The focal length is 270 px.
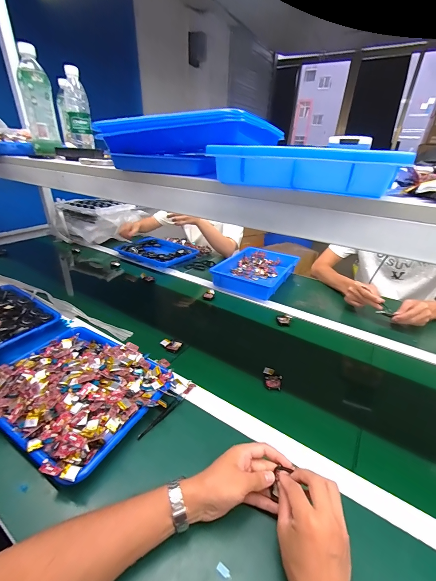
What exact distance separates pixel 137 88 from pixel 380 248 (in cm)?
213.6

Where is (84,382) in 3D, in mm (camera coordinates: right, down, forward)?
(-239, 166, 475)

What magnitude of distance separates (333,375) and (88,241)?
1282 millimetres

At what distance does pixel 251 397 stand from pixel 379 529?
0.937ft

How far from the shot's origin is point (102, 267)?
1.338 meters

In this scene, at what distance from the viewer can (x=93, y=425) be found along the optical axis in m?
0.421

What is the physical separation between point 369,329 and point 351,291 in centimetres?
12.9

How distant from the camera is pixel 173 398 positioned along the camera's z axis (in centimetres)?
52.5

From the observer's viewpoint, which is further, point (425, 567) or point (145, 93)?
point (145, 93)

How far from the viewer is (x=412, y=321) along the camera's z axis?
0.741 metres

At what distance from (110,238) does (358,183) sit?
1.193 meters

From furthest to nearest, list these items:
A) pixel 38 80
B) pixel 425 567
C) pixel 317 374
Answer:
pixel 317 374, pixel 38 80, pixel 425 567

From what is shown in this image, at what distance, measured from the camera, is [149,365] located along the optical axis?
568mm

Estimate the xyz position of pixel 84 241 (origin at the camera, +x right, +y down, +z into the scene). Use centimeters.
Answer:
(-62.2, -22.9, 123.7)

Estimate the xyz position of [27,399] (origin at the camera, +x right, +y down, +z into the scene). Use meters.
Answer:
(-0.328, 0.188, 0.456)

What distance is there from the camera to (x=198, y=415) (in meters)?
0.505

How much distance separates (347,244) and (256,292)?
59.0 centimetres

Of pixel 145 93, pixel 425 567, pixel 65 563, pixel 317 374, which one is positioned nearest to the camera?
pixel 65 563

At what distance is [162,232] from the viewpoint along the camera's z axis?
1.420 metres

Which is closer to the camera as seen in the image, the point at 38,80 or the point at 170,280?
the point at 38,80

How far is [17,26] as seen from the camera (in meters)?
1.018

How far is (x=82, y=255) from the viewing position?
4.181ft
